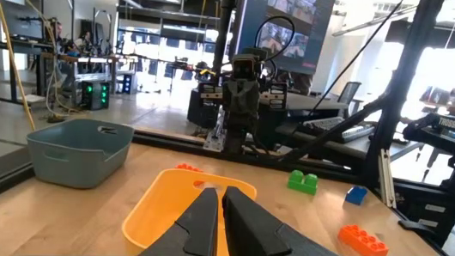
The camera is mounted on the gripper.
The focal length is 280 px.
If arms enter from the left and right edges of the photo and the nearer arm always does the grasp, should the left arm take the orange block seen at column 367, row 245?
Options: no | yes
no

Rotate the picture 90 degrees anticlockwise: which edge, top or bottom, is the orange block seen at column 367, row 245 now closer to?
Options: top | bottom
top

